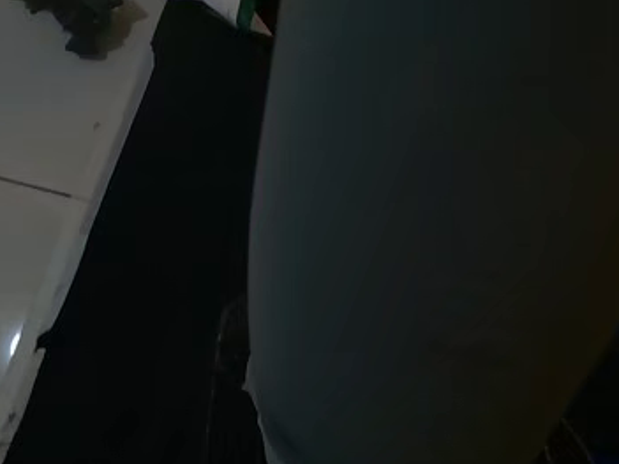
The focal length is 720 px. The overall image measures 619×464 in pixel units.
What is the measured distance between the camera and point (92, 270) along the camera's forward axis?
2.300ft

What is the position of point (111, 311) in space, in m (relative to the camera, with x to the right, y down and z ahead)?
(-0.190, 0.076, 0.687)

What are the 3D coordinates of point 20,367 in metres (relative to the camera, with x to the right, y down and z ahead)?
(-0.284, 0.133, 0.697)

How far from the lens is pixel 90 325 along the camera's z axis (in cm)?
68.6

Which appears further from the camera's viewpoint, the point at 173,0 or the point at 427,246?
the point at 173,0

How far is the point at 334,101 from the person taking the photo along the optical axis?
6.3 cm

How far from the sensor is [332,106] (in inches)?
2.48

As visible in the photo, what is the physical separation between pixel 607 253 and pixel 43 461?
2.248 feet

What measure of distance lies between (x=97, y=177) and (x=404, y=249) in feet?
2.32

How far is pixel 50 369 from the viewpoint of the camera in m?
0.68

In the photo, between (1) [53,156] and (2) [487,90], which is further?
(1) [53,156]

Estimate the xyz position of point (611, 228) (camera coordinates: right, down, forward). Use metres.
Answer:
(0.026, 0.000, 0.061)

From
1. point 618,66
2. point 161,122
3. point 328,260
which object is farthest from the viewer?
point 161,122

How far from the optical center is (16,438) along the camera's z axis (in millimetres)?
668

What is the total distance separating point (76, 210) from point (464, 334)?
2.321 ft

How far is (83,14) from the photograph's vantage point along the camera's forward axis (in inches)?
29.07

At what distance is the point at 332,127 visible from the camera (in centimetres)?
6.4

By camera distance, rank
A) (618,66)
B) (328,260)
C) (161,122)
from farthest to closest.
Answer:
(161,122)
(328,260)
(618,66)

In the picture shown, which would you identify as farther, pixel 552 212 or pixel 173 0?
pixel 173 0

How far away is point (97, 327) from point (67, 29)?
1.020 ft

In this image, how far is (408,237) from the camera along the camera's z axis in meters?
0.06

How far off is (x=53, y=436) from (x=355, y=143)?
0.68m
